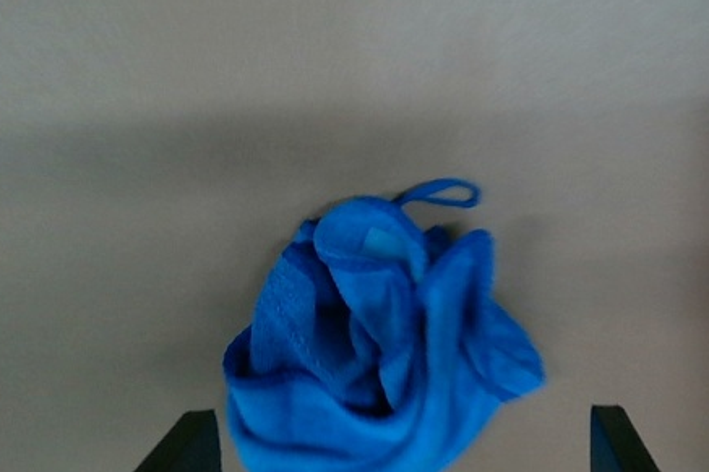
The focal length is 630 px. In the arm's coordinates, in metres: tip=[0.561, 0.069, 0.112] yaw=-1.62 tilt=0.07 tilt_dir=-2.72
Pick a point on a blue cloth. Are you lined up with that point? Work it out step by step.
Blue cloth: pixel (375, 357)
Going straight down, the gripper lands at: (410, 305)
Error right in the picture ≈ -0.015 m
Error up in the picture ≈ -0.022 m
Picture right, in the arm's axes = (cos(yaw), sin(yaw)) = (cos(-1.62), sin(-1.62)) = (-0.049, -0.999)
Picture up, in the arm's axes = (-sin(yaw), cos(yaw)) = (0.999, -0.049)
Move = error right × picture right + error up × picture up = -0.015 × (-0.049, -0.999) + (-0.022) × (0.999, -0.049) = (-0.021, 0.016) m
New position = tip + move = (0.561, 0.069) + (-0.021, 0.016) = (0.540, 0.085) m
Distance to move = √((-0.021)² + 0.016²) = 0.026 m
Lined up (within 0.02 m)? 0.026 ≥ 0.02, so no
